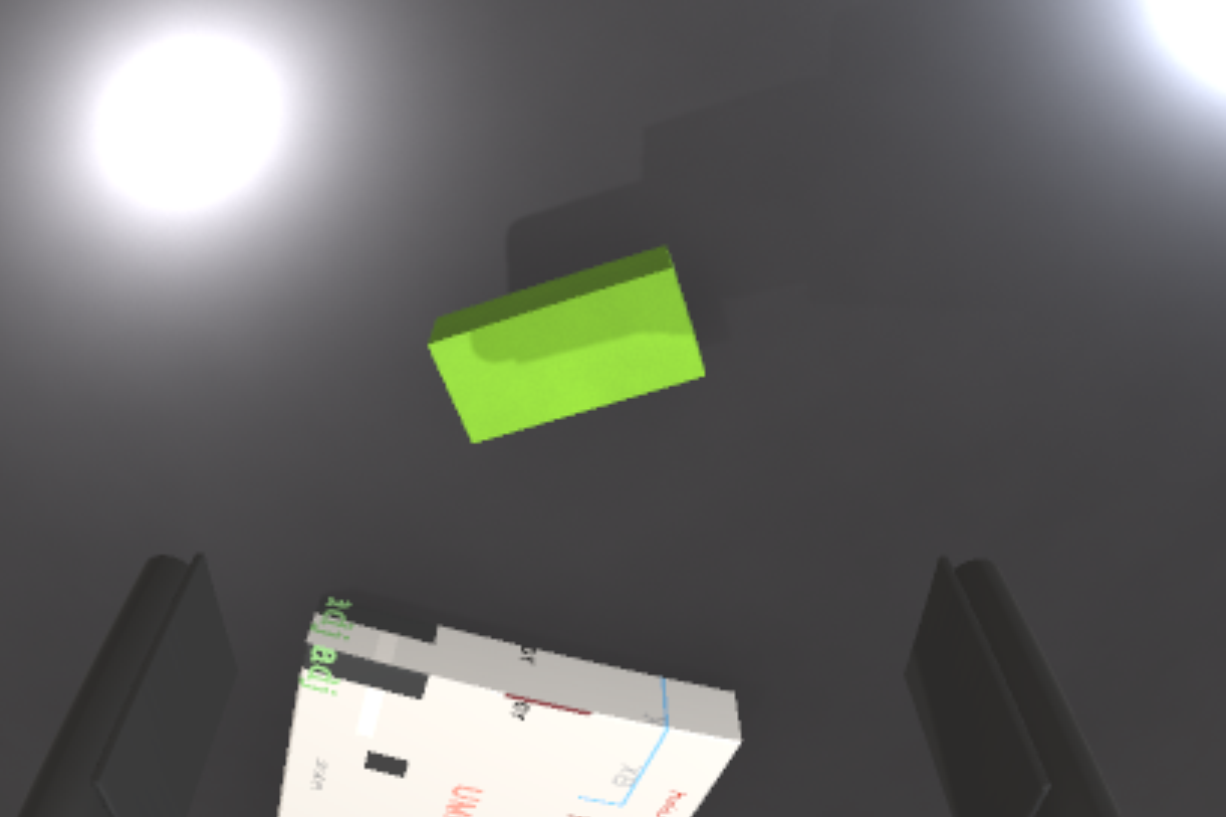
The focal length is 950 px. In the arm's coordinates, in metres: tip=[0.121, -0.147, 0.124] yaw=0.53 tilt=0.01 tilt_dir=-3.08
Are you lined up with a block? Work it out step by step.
Block: pixel (567, 345)
Spot straight below the gripper: (576, 367)
Error right in the image: about -0.001 m
Error up in the image: about 0.005 m
Image right, in the arm's axes = (cos(yaw), sin(yaw)) = (cos(0.53), sin(0.53)) = (0.863, 0.506)
Image up, in the arm's axes = (-sin(yaw), cos(yaw)) = (-0.506, 0.863)
Move = error right * image right + error up * image up = -0.001 * (0.863, 0.506) + 0.005 * (-0.506, 0.863) = (-0.003, 0.004) m
Target = tip + move = (0.121, -0.147) + (-0.003, 0.004) = (0.118, -0.143) m
Distance to move = sqrt((-0.003)^2 + 0.004^2) = 0.005 m
Lined up (within 0.02 m)? 0.005 < 0.02, so yes
